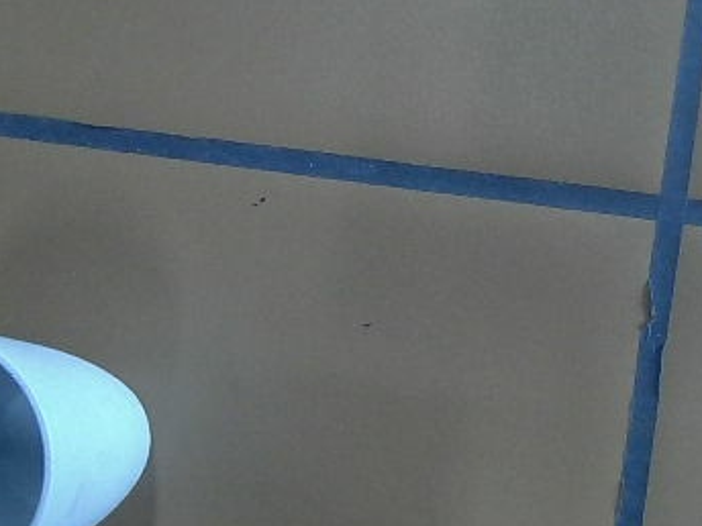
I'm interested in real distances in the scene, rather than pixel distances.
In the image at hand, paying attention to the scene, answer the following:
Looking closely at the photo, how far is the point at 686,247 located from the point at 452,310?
93 mm

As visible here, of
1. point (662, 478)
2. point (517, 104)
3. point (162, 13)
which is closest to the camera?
point (662, 478)

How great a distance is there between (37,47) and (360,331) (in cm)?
17.4

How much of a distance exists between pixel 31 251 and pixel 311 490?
146 mm

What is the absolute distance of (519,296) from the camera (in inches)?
14.06

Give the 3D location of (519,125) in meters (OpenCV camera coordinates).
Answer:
(0.065, -0.053, 0.365)

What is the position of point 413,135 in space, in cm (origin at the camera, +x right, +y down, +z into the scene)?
(2.5, -5.0, 37.1)

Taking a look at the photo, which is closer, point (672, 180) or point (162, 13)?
point (672, 180)

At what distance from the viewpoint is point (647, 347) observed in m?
0.347

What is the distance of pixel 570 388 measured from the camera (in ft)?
1.148

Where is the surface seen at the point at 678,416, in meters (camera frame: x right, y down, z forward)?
(0.123, 0.058, 0.342)

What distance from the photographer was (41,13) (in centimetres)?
40.2

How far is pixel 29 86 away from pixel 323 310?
0.150 meters

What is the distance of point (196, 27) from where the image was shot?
1.282ft

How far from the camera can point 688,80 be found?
14.00 inches

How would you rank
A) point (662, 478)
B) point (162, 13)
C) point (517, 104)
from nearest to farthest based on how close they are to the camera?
point (662, 478), point (517, 104), point (162, 13)

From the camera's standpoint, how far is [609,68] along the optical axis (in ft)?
1.186

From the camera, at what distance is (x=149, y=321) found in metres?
0.380

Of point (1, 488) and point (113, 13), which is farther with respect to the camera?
point (113, 13)

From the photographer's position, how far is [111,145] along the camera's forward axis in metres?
0.390

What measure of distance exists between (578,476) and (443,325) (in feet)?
0.252

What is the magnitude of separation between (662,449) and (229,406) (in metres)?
0.167
